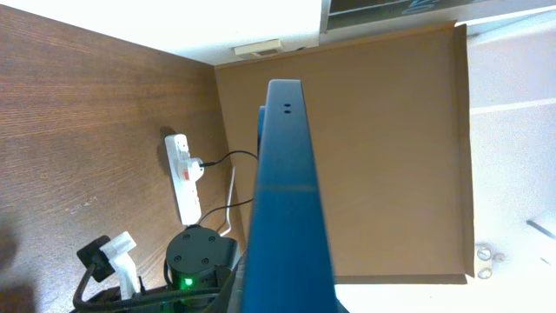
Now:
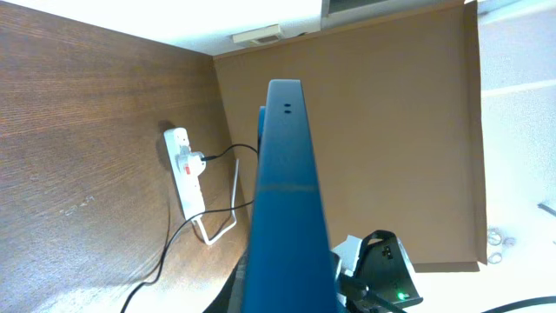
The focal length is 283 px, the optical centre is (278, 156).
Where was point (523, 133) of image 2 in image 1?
[512, 150]
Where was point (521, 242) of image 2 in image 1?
[513, 259]
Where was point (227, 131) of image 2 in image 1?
[224, 139]
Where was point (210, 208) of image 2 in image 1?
[206, 213]
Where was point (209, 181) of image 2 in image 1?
[206, 187]
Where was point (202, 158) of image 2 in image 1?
[201, 164]
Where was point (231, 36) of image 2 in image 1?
[233, 49]
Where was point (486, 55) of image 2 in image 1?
[477, 74]
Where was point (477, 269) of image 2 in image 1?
[465, 282]
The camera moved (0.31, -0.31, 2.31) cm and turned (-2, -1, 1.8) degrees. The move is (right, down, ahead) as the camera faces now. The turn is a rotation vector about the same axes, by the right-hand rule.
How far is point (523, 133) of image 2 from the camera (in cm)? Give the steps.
Match in image 1: (512, 150)
Lens distortion: small
Corrected for the turn = (512, 150) rotated by (2, 1, -1.8) degrees = (520, 132)
Parallax in x = 520 - 523 = -3 px, too small to triangulate
Estimated depth ≈ 197.2 cm
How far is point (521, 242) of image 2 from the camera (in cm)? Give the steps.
Match in image 1: (513, 259)
Lens distortion: small
Corrected for the turn = (513, 259) rotated by (2, 1, -1.8) degrees = (522, 242)
Parallax in x = 522 - 521 = 1 px, too small to triangulate
Estimated depth ≈ 221.7 cm
